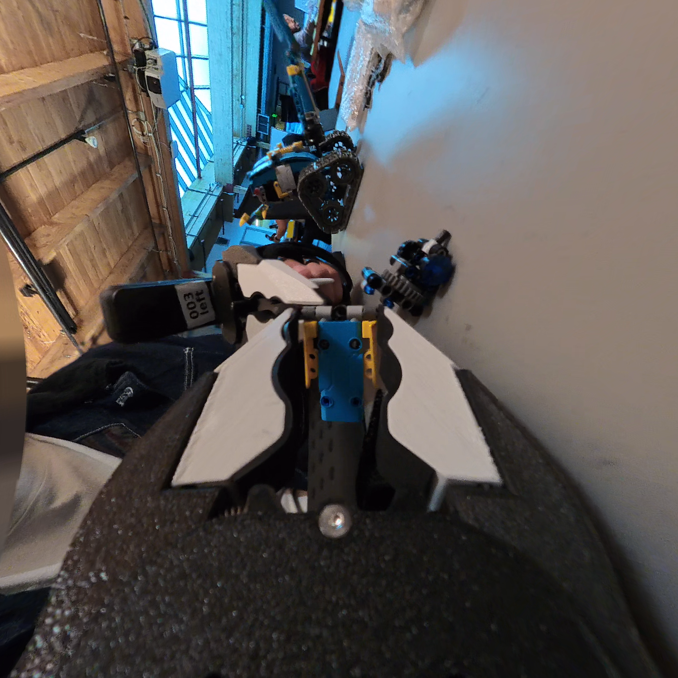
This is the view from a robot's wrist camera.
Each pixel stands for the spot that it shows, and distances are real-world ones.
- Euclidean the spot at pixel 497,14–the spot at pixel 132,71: 573.7 cm
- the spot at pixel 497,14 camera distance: 14.5 cm
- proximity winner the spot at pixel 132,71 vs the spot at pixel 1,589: the spot at pixel 1,589
